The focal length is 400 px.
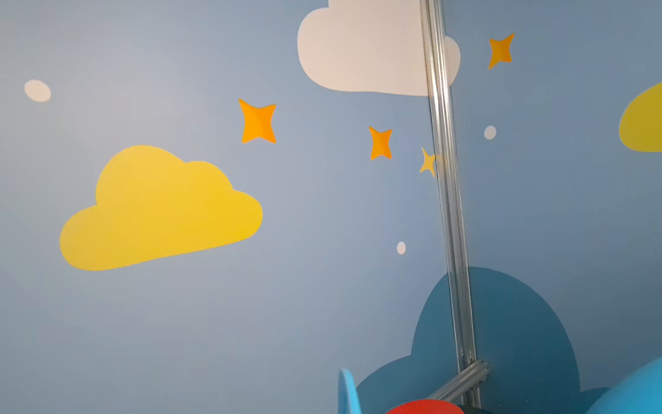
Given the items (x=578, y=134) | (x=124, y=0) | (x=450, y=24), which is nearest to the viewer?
(x=124, y=0)

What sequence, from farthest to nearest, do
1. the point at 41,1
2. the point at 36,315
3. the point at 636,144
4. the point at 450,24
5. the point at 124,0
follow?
the point at 450,24
the point at 636,144
the point at 124,0
the point at 41,1
the point at 36,315

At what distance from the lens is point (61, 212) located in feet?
1.582

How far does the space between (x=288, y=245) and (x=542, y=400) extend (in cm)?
63.6

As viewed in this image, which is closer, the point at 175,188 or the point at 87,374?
the point at 87,374

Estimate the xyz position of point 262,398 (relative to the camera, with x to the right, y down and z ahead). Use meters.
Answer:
(-0.109, 0.281, 0.600)

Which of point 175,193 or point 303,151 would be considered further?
point 303,151

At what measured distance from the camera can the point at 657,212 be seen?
61.0 centimetres

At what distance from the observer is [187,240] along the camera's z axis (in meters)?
0.559

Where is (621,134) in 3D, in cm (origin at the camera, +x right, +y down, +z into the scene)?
(47.2, -10.6, 64.5)

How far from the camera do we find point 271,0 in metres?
0.669

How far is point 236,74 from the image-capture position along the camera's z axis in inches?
24.62

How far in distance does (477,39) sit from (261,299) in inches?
24.29

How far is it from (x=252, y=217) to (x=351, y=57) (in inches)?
12.81

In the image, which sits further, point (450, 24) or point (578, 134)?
point (450, 24)

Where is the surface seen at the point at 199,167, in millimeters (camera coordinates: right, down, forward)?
(-172, -41, 580)

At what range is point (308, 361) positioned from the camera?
0.658m

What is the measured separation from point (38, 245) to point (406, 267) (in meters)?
0.593

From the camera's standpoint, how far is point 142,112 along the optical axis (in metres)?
0.545

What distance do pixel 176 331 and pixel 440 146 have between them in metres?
0.628

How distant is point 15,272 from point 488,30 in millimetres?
810

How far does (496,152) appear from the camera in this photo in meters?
0.818

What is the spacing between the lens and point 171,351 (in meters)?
0.531
